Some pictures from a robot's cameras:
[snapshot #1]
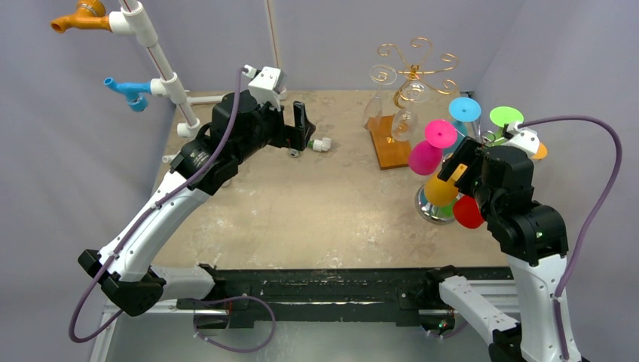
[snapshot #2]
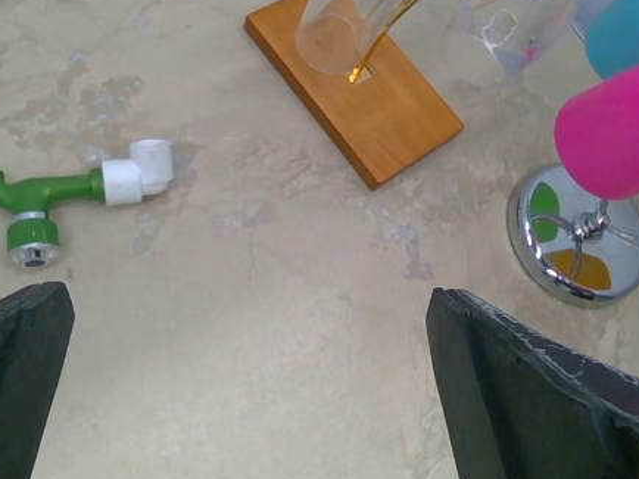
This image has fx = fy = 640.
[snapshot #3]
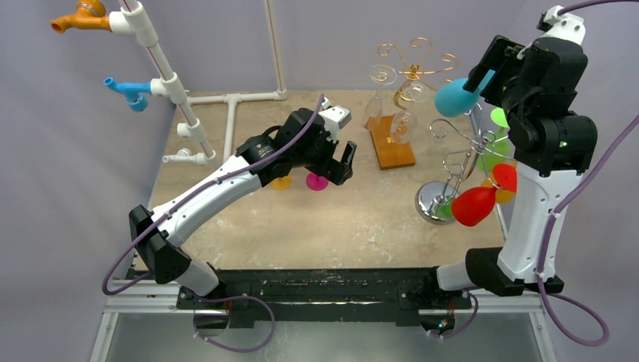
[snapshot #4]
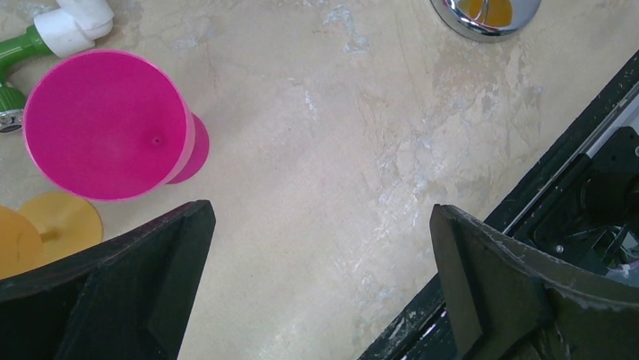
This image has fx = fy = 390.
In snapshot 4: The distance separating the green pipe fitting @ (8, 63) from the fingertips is 34 centimeters.
